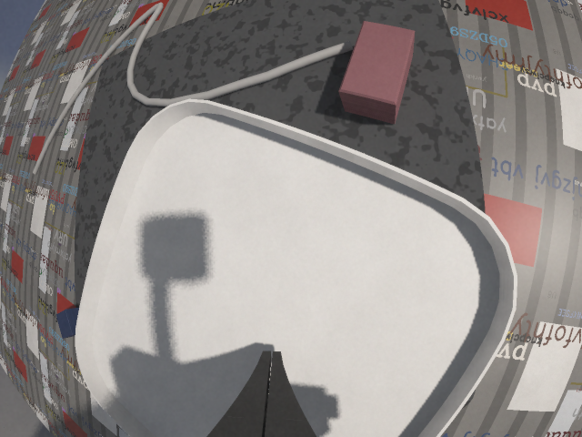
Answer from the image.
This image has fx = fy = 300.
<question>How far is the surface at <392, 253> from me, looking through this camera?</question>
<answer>148 mm</answer>
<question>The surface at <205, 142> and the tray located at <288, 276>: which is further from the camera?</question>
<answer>The surface at <205, 142></answer>
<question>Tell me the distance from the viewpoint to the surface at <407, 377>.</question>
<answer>138 mm</answer>
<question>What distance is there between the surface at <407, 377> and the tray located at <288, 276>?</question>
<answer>89 mm</answer>
